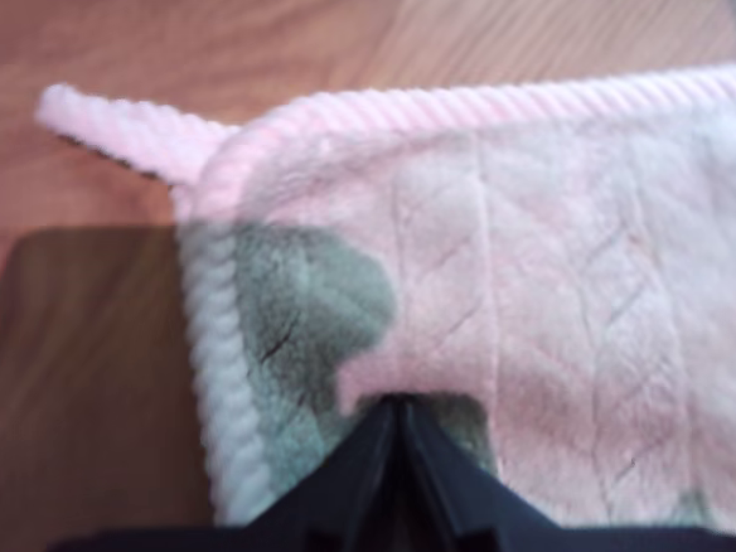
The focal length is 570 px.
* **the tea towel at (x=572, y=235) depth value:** 14 centimeters.
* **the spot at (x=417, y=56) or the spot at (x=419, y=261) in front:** The spot at (x=419, y=261).
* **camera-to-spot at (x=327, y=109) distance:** 15 centimeters.
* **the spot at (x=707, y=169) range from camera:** 15 centimeters.
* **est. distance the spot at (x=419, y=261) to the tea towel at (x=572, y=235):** 4 centimeters.
